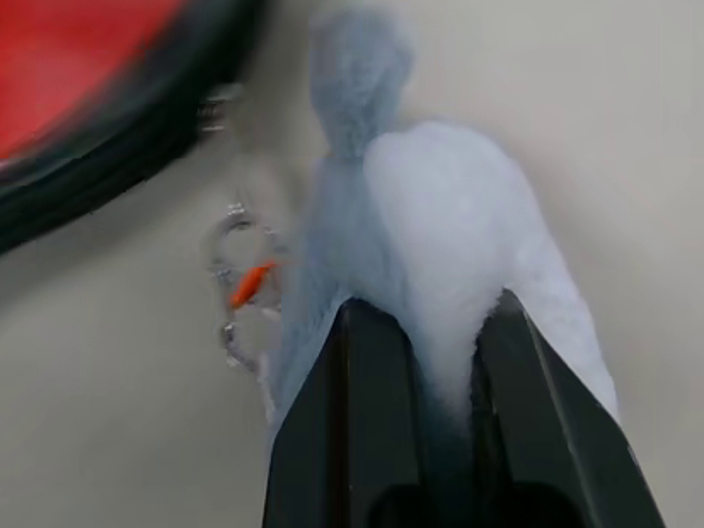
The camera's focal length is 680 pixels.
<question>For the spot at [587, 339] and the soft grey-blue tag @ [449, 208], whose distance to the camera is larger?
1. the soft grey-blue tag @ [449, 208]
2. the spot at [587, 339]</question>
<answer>2</answer>
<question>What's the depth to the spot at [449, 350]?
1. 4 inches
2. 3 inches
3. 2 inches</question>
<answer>2</answer>
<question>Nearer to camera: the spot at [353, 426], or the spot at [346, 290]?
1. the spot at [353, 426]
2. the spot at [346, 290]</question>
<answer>1</answer>
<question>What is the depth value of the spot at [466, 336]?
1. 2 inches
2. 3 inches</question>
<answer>2</answer>
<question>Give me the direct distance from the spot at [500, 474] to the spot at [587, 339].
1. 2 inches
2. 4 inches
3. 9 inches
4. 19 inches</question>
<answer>1</answer>
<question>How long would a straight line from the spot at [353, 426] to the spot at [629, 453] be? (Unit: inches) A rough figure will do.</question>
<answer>1 inch</answer>
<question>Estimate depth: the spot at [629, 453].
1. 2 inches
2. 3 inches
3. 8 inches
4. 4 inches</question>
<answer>2</answer>
